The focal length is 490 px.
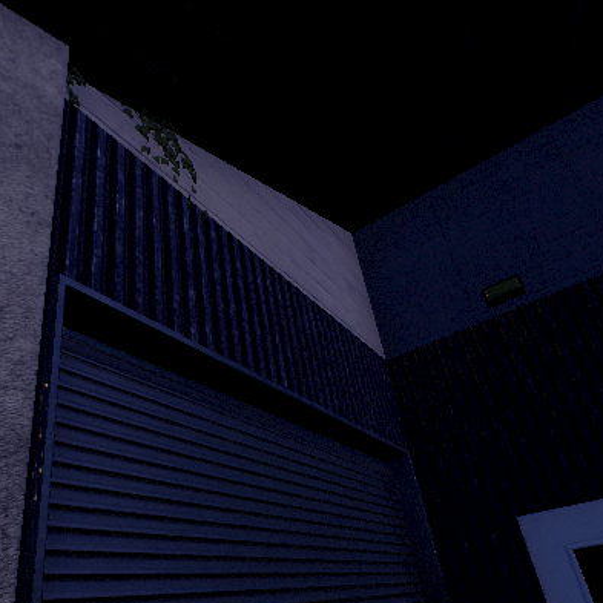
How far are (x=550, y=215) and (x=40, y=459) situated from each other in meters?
6.98

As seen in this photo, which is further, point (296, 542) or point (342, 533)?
point (342, 533)

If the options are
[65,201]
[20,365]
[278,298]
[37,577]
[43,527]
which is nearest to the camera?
[37,577]

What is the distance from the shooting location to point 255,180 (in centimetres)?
585

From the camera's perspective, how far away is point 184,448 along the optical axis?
3.09 metres

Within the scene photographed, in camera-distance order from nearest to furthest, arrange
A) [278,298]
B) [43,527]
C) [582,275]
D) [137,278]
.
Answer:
[43,527] → [137,278] → [278,298] → [582,275]

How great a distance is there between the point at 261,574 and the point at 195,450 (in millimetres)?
989

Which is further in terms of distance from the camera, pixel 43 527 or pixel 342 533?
pixel 342 533

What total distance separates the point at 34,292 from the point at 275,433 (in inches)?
98.6

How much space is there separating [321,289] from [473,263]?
250cm

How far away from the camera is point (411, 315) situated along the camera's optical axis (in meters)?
7.49

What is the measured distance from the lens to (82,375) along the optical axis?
2.65 meters

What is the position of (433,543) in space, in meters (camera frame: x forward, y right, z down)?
(5.58, 1.55, 2.88)

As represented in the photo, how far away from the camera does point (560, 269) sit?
6.65 m

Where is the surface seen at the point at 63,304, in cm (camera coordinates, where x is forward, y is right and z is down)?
(244, -121, 2)

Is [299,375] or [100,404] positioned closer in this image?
[100,404]

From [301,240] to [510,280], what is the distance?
2.82 metres

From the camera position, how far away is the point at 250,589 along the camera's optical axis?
3007 millimetres

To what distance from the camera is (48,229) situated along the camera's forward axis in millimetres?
2432

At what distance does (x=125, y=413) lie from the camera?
2789 millimetres

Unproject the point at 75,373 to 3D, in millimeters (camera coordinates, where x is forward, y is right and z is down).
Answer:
(2620, -1258, 407)

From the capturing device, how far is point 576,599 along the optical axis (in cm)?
505

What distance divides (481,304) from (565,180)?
1.98 meters
